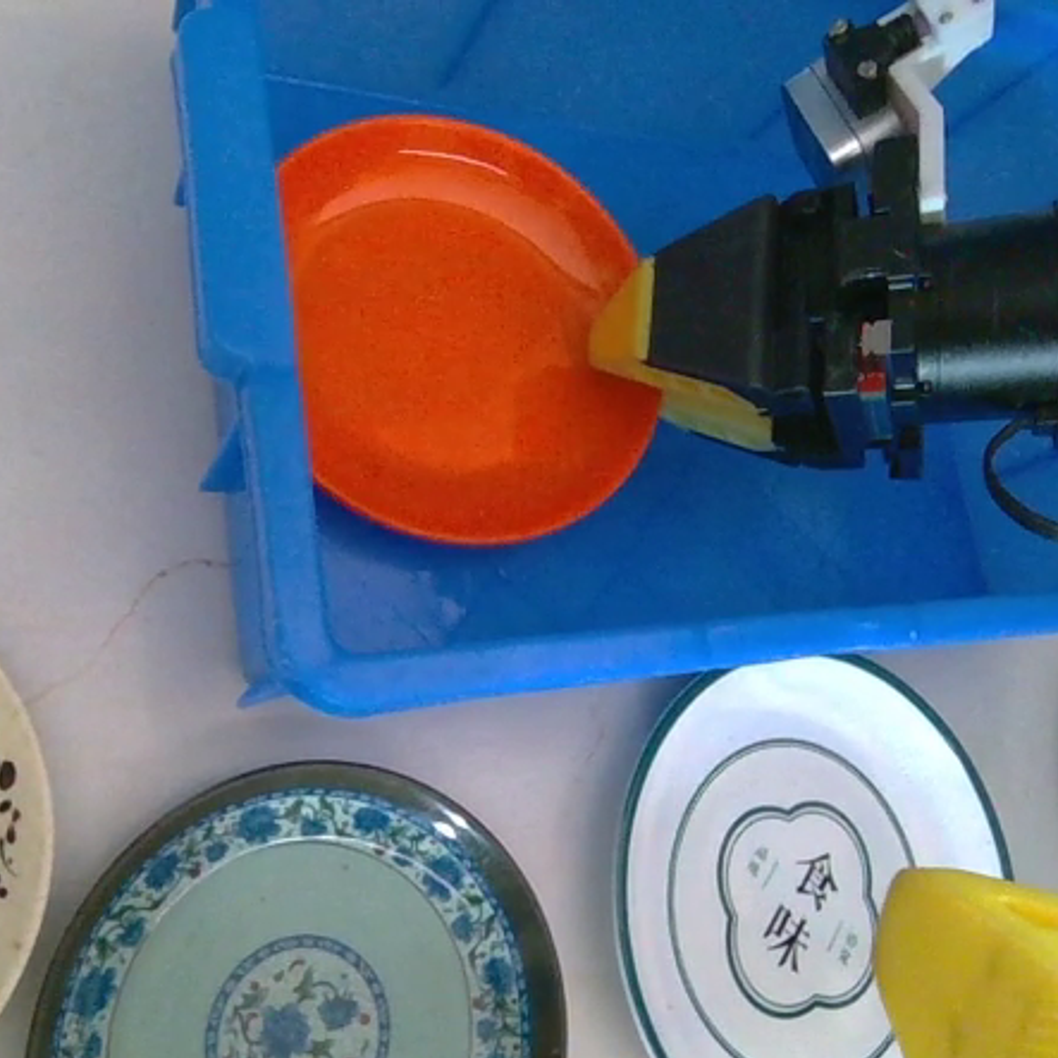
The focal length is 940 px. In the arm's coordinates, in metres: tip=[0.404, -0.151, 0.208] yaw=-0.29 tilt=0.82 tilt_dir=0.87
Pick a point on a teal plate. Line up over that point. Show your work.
Teal plate: at (294, 1004)
Where the gripper would land: (149, 879)
Gap right in the picture ≈ 0.044 m
Gap up in the picture ≈ -0.035 m
Picture right, in the arm's axes = (cos(yaw), sin(yaw)) = (cos(-0.29), sin(-0.29)) = (0.958, -0.286)
Picture up, in the arm's axes = (-sin(yaw), cos(yaw)) = (0.286, 0.958)
Move = gap right * picture right + gap up * picture up = 0.044 * (0.958, -0.286) + (-0.035) * (0.286, 0.958) = (0.032, -0.046) m
Target = tip + move = (0.404, -0.151) + (0.032, -0.046) = (0.436, -0.197) m
Distance to move = sqrt(0.032^2 + (-0.046)^2) = 0.056 m
Lined up before the move (within 0.02 m)? 0.056 >= 0.02, so no
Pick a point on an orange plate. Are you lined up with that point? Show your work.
Orange plate: at (450, 323)
Where the gripper would land: (149, 879)
Gap right in the picture ≈ 0.089 m
Gap up in the picture ≈ 0.179 m
Picture right, in the arm's axes = (cos(yaw), sin(yaw)) = (cos(-0.29), sin(-0.29)) = (0.958, -0.286)
Picture up, in the arm's axes = (-sin(yaw), cos(yaw)) = (0.286, 0.958)
Move = gap right * picture right + gap up * picture up = 0.089 * (0.958, -0.286) + 0.179 * (0.286, 0.958) = (0.136, 0.146) m
Target = tip + move = (0.404, -0.151) + (0.136, 0.146) = (0.540, -0.005) m
Distance to move = sqrt(0.136^2 + 0.146^2) = 0.200 m
Lined up (within 0.02 m)? 0.200 >= 0.02, so no
